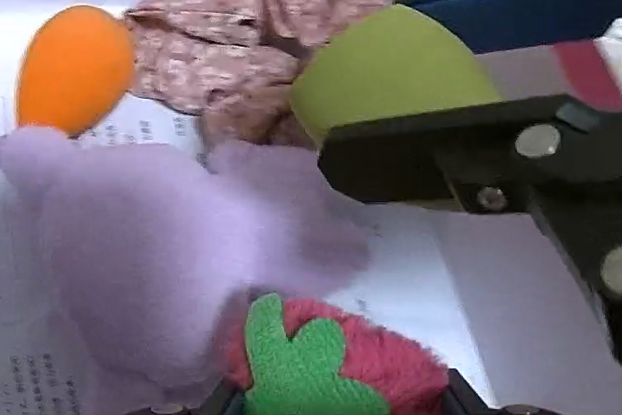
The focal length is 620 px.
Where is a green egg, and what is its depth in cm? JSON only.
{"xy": [389, 78], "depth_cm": 11.8}
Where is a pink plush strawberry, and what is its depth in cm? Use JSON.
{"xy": [364, 390], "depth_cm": 13.2}
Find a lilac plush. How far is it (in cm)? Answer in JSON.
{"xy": [175, 226], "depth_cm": 17.3}
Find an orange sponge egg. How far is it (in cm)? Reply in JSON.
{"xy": [76, 70], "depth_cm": 18.3}
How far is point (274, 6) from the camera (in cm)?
21.1
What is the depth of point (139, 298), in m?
0.16
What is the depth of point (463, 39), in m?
0.14
